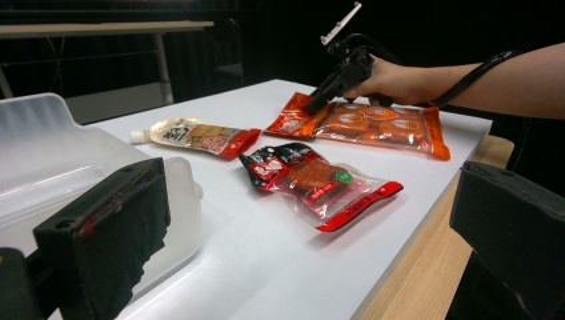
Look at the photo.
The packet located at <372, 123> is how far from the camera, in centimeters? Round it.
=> Around 42 cm.
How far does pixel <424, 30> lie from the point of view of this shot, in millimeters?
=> Around 1036 mm.
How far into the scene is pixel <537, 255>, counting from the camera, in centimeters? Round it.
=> Around 6 cm.
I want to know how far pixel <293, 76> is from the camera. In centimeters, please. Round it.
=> Around 156 cm.
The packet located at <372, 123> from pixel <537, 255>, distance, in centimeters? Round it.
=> Around 37 cm.
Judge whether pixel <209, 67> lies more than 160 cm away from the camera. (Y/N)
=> Y.
